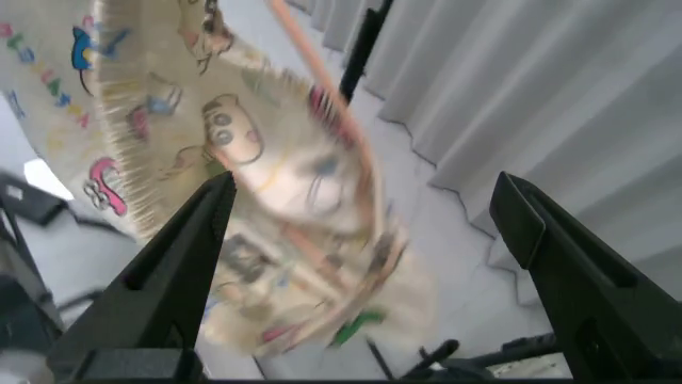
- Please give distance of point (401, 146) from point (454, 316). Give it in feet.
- ~2.5 ft
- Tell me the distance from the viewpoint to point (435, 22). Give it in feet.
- ~4.3 ft
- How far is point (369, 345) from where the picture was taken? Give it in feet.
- ~3.6 ft
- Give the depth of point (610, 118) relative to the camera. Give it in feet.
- ~3.1 ft
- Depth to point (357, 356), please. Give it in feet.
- ~3.5 ft
